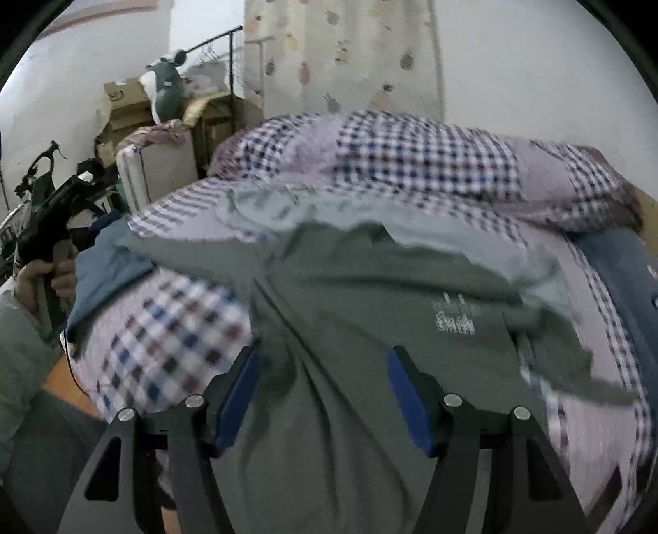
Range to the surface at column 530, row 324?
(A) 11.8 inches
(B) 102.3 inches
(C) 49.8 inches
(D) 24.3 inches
A
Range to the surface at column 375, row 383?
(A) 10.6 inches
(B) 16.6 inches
A
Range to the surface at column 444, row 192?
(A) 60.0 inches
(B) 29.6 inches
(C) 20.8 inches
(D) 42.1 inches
B
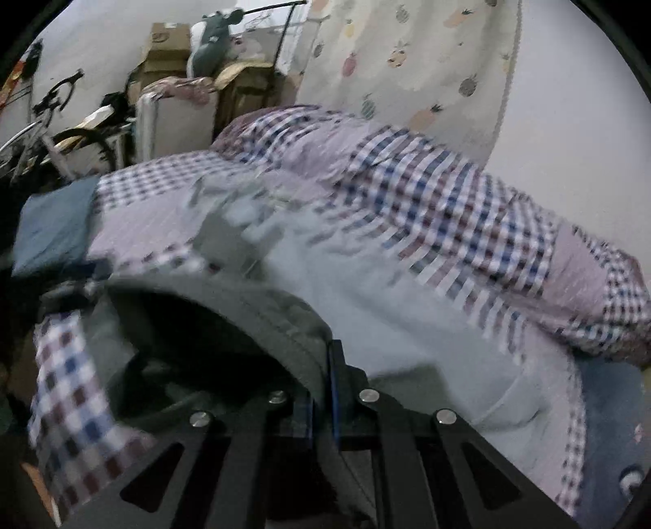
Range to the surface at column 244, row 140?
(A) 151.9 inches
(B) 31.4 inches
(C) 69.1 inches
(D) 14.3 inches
B
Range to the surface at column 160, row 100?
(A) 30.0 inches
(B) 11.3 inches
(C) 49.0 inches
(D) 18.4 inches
A
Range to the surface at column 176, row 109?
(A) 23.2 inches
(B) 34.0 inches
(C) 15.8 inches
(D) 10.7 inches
B
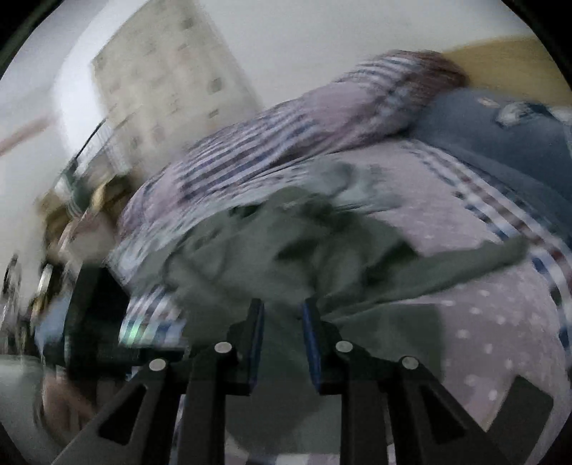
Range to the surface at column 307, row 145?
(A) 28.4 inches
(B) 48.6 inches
A
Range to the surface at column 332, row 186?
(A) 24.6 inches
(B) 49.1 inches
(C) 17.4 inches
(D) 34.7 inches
C
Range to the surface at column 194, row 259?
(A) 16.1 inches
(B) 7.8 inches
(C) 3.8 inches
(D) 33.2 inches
A
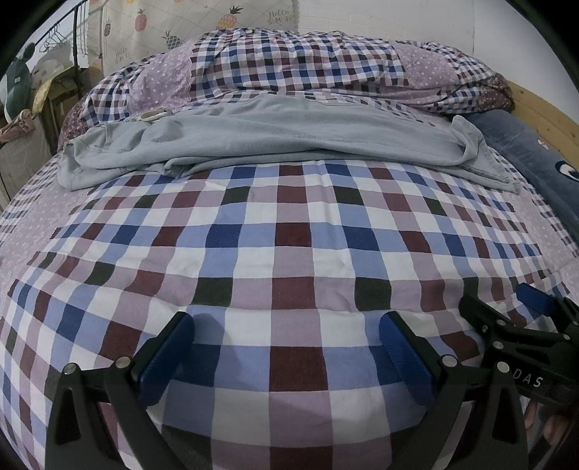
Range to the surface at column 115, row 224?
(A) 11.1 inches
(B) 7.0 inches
B
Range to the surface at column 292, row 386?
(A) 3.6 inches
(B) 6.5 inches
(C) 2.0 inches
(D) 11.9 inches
A
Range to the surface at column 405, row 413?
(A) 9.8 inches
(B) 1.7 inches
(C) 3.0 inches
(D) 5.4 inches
C
